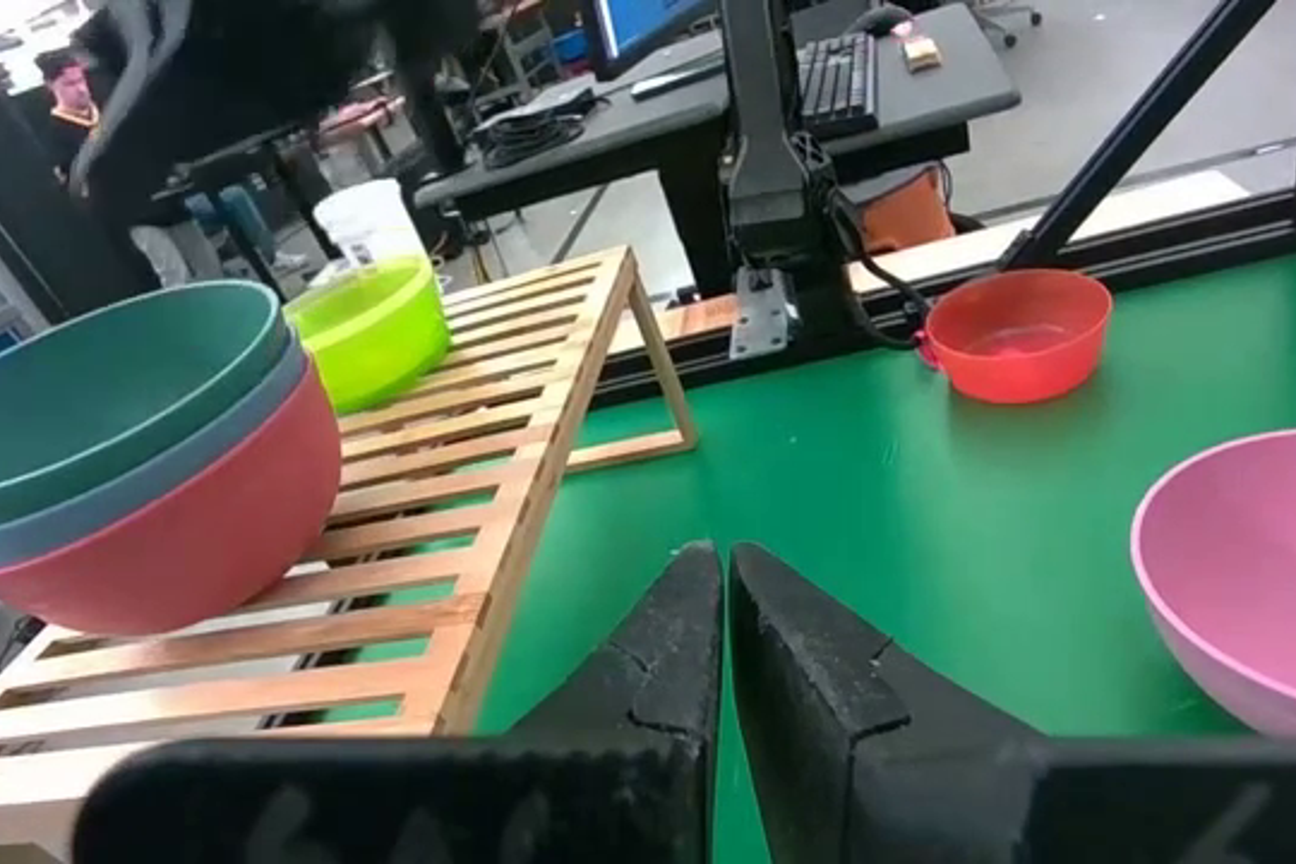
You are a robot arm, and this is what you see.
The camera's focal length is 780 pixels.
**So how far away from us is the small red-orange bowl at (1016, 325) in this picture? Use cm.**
58.9 centimeters

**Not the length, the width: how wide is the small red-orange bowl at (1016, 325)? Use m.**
0.116 meters

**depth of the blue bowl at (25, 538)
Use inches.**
9.7 inches

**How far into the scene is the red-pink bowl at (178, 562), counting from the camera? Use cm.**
27.1 centimeters

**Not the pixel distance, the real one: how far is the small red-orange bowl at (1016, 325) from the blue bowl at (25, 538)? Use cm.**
60.0 centimeters

